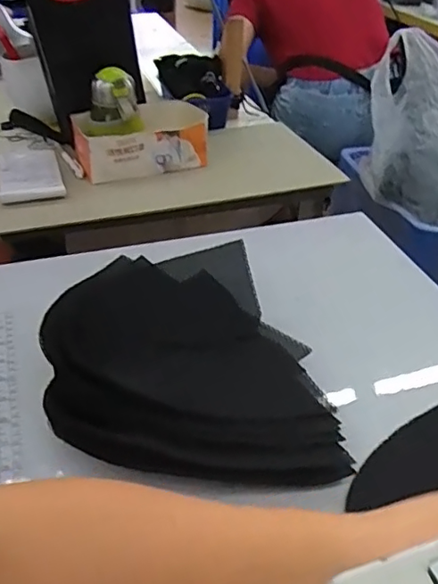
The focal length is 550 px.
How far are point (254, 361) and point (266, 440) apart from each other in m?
0.08

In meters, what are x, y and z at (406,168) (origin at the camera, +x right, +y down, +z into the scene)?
(0.383, -0.253, 1.122)

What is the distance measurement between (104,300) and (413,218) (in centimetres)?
80.4

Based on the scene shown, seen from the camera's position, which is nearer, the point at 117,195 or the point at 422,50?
the point at 117,195

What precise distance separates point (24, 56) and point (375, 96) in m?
0.78

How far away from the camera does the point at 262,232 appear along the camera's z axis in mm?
757

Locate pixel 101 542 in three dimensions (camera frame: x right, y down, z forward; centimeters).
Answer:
(-5.9, 12.6, 28.0)

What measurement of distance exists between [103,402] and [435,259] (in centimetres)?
87.3

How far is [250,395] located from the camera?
0.46 metres

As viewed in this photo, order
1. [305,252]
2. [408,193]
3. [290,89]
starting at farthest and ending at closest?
[290,89] > [408,193] > [305,252]

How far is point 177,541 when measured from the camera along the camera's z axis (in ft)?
0.93

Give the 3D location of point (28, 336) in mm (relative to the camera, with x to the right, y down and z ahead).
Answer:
(-193, 45, 561)

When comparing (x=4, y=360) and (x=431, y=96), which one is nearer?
(x=4, y=360)

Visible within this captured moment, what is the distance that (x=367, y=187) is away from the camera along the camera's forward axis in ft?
3.93

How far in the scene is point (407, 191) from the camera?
1.12m

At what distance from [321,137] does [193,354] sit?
44.57 inches

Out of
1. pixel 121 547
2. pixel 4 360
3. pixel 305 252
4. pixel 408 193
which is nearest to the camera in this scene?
pixel 121 547

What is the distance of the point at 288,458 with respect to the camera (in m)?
0.43

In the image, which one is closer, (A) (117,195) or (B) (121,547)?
(B) (121,547)

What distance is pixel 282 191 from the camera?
825 mm

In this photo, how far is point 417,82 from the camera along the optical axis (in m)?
1.15

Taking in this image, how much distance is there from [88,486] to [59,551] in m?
0.04

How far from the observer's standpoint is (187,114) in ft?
2.76
